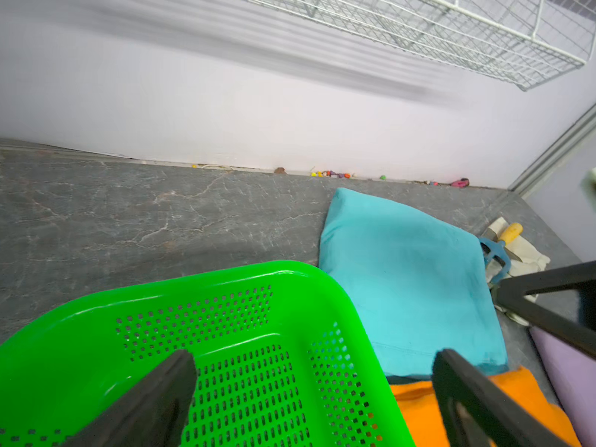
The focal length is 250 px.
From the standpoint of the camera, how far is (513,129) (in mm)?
580

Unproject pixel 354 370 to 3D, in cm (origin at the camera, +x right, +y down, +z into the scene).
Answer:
(5.0, 12.1, 21.9)

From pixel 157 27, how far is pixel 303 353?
42.0 centimetres

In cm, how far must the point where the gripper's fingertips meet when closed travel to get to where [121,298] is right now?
17.8

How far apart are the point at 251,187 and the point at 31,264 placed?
0.28m

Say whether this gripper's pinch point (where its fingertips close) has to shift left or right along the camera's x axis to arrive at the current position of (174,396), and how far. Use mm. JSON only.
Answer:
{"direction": "left", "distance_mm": 47}

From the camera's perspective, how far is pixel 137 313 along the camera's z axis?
213 millimetres

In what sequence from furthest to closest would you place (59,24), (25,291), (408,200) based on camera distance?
1. (408,200)
2. (59,24)
3. (25,291)

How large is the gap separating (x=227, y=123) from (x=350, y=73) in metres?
0.22

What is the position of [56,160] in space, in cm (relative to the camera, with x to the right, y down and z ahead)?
(-35.4, -8.7, 38.4)

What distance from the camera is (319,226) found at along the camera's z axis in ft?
1.42

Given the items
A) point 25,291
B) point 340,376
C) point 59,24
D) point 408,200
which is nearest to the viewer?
point 340,376

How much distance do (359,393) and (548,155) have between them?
2.725ft

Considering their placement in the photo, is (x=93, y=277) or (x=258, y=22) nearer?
(x=93, y=277)

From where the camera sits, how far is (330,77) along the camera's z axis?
415mm

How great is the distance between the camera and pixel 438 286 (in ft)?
1.20

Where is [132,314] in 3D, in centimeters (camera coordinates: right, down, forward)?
(-13.4, 6.9, 21.1)

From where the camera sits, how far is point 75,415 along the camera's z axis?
0.21 meters

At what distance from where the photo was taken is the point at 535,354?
1.240 feet

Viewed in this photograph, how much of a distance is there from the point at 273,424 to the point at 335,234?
236 mm

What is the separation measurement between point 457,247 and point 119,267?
49.1 cm

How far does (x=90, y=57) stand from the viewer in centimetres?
33.5

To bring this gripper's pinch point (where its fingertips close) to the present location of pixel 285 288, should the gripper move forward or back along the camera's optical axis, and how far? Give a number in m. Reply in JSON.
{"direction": "forward", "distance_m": 0.167}

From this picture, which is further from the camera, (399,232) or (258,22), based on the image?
(399,232)

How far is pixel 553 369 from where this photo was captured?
352mm

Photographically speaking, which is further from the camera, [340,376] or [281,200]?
[281,200]

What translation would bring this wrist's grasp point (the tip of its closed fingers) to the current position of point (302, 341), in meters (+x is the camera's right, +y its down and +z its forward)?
(0.001, 0.077, 0.193)
